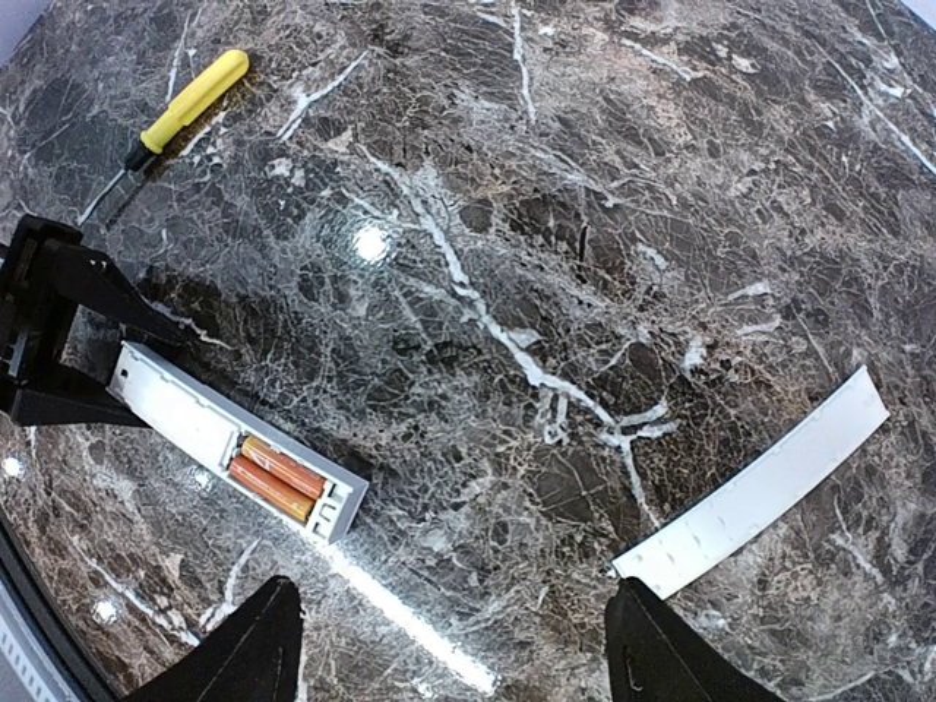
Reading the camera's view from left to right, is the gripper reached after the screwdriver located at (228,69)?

Yes.

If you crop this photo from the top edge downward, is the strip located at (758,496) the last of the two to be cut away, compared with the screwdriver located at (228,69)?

Yes.

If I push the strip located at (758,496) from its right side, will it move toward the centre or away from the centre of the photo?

Toward the centre.

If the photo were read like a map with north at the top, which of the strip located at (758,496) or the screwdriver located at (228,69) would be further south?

The strip.

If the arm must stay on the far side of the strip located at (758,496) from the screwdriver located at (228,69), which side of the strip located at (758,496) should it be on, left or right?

Right.

